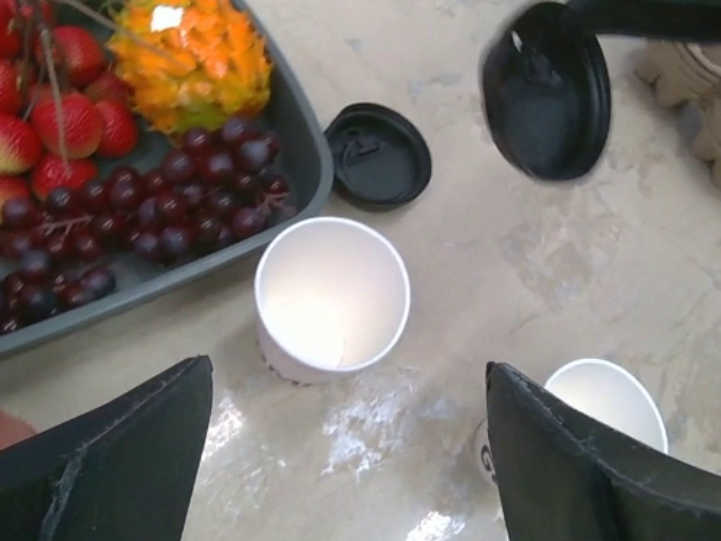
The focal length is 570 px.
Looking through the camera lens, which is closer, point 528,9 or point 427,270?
point 528,9

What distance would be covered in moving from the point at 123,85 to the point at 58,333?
0.617 feet

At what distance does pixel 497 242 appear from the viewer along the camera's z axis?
1.612 ft

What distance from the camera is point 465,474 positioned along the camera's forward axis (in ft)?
1.325

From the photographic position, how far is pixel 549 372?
1.495 ft

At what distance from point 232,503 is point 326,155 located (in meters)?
0.239

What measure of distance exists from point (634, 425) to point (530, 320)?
137 mm

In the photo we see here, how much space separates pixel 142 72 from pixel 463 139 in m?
0.286

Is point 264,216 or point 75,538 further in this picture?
point 264,216

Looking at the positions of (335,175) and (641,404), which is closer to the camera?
(641,404)

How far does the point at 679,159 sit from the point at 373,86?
1.133ft

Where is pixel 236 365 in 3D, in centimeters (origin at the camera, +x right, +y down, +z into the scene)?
(-8.5, 6.5, 39.1)

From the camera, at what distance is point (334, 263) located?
0.364m

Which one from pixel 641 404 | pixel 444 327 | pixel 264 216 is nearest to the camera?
pixel 641 404

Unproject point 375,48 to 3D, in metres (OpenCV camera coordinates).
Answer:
(0.014, -0.210, 0.540)

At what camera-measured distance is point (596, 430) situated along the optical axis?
0.310ft

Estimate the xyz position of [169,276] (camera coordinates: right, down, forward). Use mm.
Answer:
(-112, 4, 337)

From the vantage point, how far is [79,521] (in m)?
0.082

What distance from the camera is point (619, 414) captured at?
0.356 metres

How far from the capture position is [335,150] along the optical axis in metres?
0.463

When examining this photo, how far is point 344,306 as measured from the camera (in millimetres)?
400

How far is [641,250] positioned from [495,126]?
331 millimetres

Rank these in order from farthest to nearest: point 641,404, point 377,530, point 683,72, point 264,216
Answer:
point 683,72, point 264,216, point 377,530, point 641,404
